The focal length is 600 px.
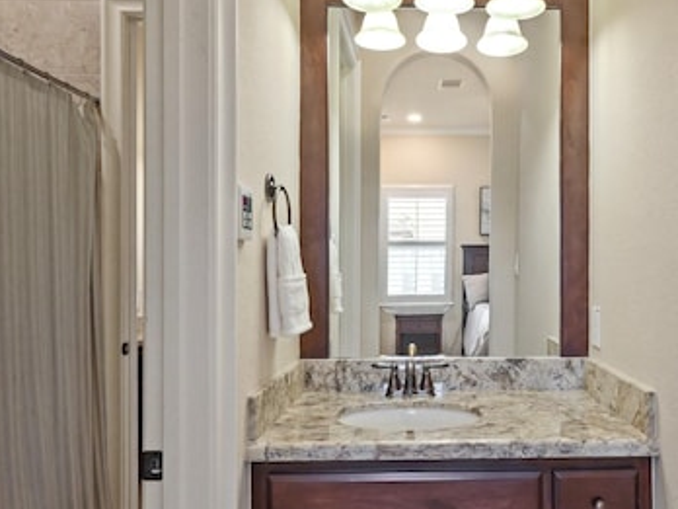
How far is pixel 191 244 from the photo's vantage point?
1.21m

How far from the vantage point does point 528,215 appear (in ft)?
6.53

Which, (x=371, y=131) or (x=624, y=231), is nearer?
(x=624, y=231)

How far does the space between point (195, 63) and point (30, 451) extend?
1.68 m

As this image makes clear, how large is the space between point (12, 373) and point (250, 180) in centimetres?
128

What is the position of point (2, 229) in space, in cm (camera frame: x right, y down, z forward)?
(-108, -8, 221)

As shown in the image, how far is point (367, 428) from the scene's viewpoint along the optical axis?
5.30 ft

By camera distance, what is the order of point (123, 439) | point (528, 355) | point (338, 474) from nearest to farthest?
point (338, 474) → point (528, 355) → point (123, 439)

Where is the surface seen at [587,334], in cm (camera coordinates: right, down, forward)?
(81, 26, 185)

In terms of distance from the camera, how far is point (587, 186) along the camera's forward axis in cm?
186

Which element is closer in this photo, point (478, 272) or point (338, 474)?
point (338, 474)

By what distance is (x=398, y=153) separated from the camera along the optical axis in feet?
6.83

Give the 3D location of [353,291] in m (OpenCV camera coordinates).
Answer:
(0.06, 0.13, 2.05)

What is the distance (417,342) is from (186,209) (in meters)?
1.03

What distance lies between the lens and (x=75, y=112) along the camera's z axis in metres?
2.54

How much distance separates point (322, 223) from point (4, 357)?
44.8 inches

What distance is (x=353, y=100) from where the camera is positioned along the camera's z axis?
2089 mm

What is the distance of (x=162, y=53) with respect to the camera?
1236mm

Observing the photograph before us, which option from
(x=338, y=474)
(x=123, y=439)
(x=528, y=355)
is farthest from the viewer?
(x=123, y=439)

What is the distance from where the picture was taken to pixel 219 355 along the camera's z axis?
122 cm

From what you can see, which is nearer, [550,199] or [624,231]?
[624,231]

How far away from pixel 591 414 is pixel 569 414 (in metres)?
0.06

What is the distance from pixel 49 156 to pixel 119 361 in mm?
900
